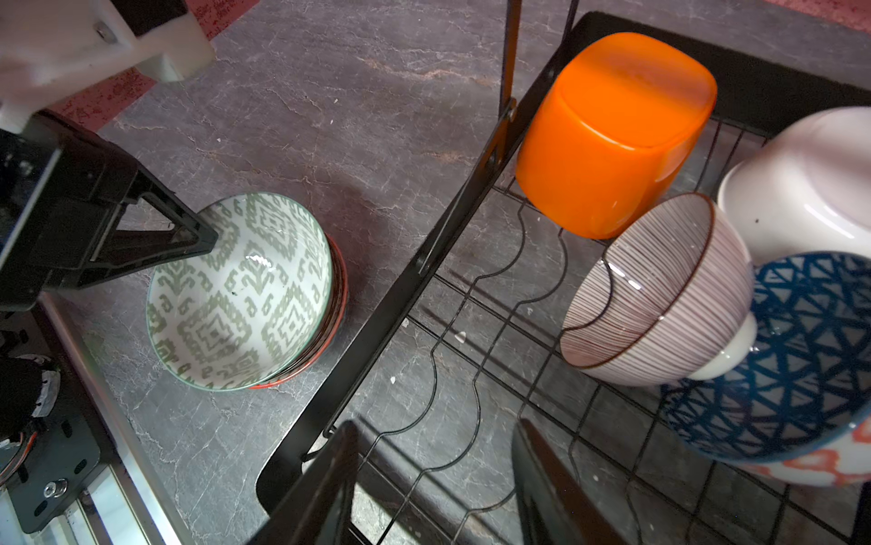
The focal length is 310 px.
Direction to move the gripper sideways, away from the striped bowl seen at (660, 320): left.
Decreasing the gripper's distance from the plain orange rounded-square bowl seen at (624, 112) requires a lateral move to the right.
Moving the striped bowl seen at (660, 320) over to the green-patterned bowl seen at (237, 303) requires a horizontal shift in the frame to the left.
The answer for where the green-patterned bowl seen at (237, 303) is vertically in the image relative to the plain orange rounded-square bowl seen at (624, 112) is down.
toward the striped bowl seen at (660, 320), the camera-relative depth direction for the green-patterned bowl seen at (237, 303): closer
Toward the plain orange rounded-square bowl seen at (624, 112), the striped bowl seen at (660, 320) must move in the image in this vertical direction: up.
